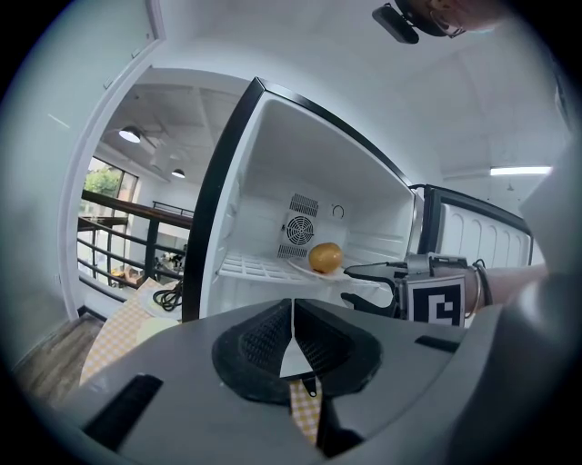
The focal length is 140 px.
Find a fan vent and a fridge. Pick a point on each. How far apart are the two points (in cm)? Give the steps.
Fan vent: pixel (300, 228), depth ≈ 39.1 cm
Fridge: pixel (294, 180), depth ≈ 36.3 cm
Gap across the image ≈ 13.3 cm
Depth gap = 39.1 - 36.3 = 2.8 cm
Total distance = sqrt(gap across the image^2 + depth gap^2) = sqrt(13.3^2 + 2.8^2) = 13.6 cm
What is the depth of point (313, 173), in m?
0.31
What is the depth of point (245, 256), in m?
0.30
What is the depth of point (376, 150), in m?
0.21
